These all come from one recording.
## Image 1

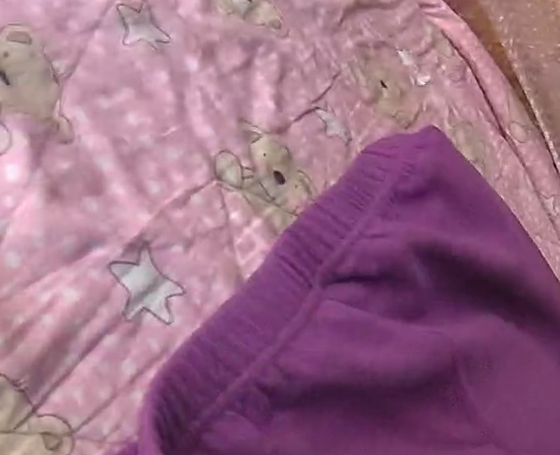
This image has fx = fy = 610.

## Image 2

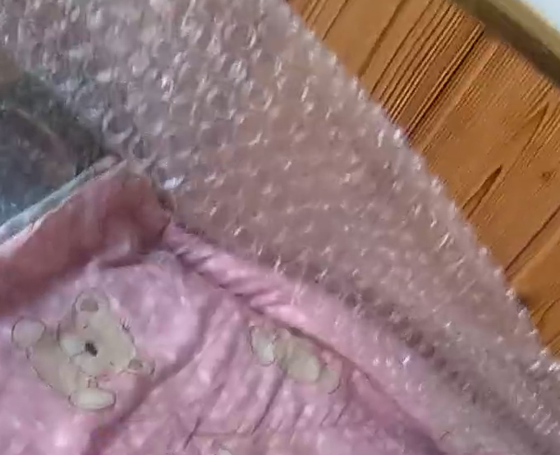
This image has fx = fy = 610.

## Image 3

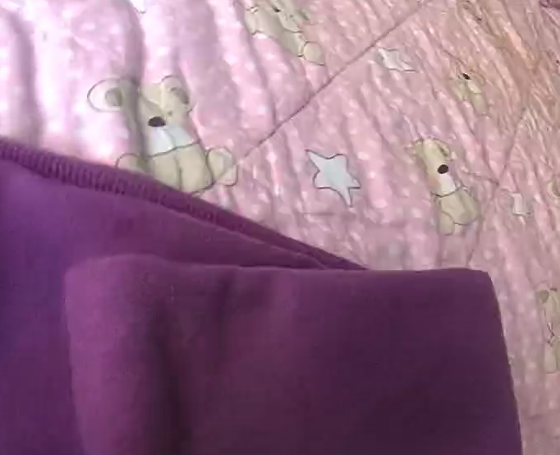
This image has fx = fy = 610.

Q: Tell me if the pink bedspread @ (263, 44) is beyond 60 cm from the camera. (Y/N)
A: N.
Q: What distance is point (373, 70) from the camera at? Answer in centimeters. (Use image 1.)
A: Close to 42.4 cm.
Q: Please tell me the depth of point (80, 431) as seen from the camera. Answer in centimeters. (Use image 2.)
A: Around 22.7 cm.
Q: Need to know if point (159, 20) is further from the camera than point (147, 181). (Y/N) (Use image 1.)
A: Y.
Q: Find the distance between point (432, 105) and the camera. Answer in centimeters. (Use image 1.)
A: Approximately 47.8 cm.
